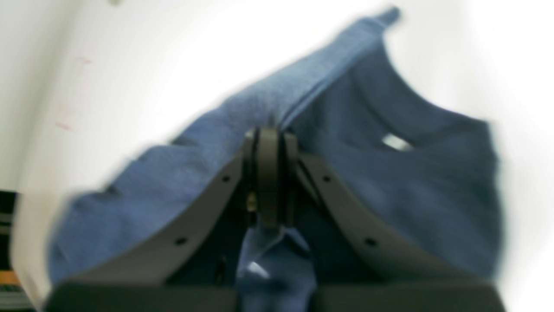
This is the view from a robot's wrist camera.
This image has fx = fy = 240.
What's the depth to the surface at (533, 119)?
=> 14.4 cm
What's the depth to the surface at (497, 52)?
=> 16.0 cm
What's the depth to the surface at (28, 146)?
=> 59.9 cm
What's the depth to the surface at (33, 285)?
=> 44.5 cm
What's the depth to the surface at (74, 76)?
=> 52.5 cm
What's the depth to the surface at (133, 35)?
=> 42.5 cm
